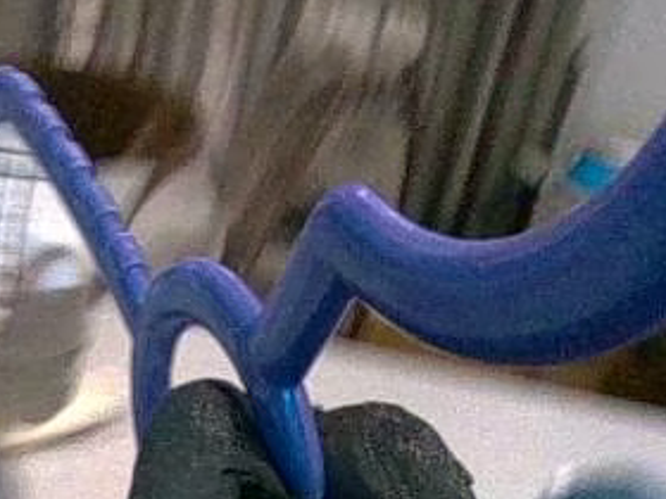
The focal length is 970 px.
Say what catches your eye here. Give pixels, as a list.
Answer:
- blue plastic hanger (591, 238)

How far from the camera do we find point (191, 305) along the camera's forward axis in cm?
9.8

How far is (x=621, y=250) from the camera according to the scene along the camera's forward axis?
0.203 feet

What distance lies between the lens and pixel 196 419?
0.080 metres

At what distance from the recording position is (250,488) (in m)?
0.072

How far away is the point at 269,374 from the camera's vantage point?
8.4 cm
